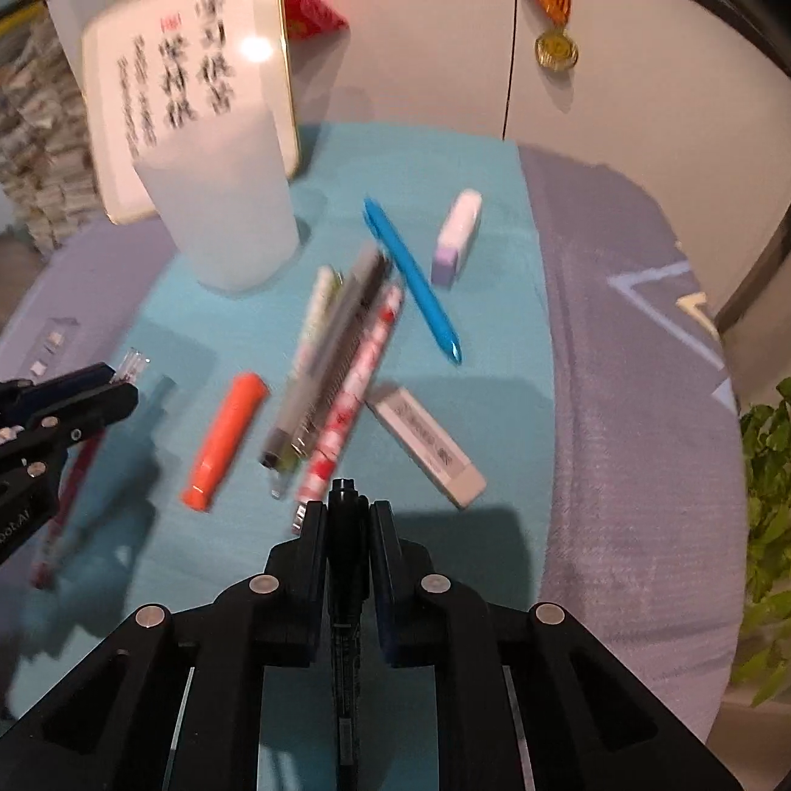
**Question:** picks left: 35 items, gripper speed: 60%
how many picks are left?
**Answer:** 35 items

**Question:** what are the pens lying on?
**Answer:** A blue and purple cloth-like cover.

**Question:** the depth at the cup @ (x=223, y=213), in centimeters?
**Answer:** 15.6 centimeters

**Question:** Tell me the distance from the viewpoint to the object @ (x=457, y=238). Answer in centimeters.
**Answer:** 18.4 centimeters

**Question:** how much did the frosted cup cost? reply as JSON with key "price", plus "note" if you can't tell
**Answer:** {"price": null, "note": "can't tell from the photo"}

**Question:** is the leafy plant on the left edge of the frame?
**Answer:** No, it's on the right edge.

